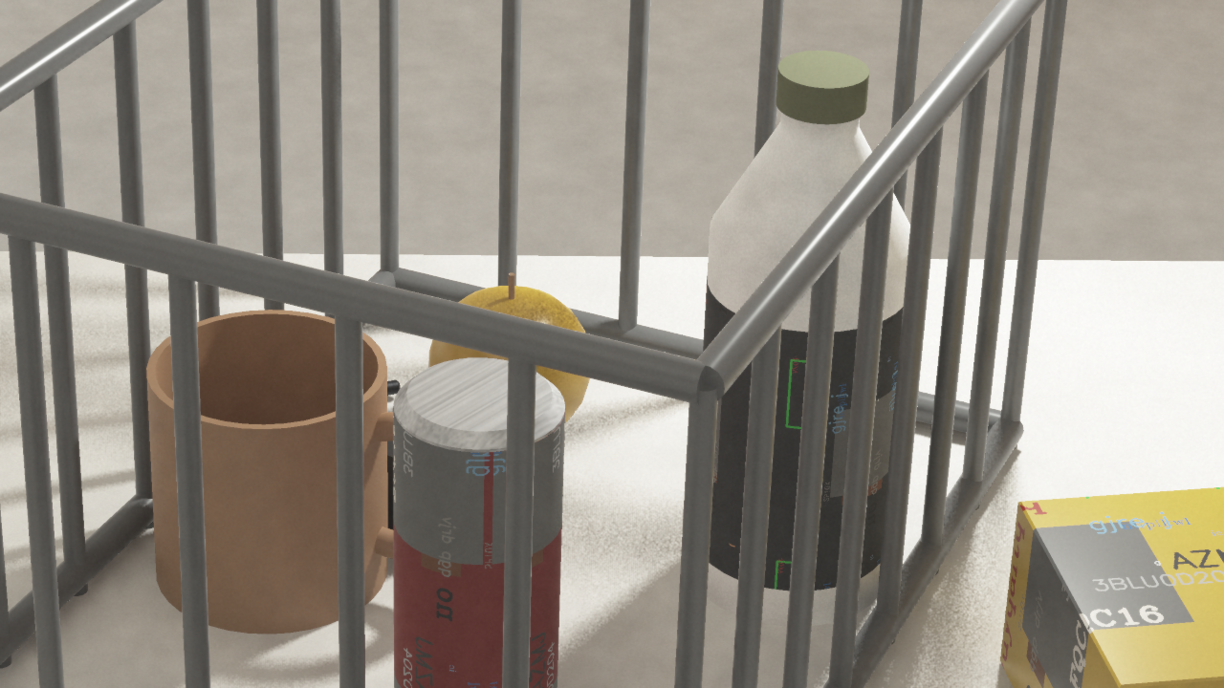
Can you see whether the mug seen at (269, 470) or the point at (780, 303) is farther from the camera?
the mug seen at (269, 470)

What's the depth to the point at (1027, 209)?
115.4 cm

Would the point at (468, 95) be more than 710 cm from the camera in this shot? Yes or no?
no

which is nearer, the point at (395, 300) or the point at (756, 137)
the point at (395, 300)

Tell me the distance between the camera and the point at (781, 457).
106.2 cm

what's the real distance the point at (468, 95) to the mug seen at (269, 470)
195.2 cm

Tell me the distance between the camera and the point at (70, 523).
108.2 cm

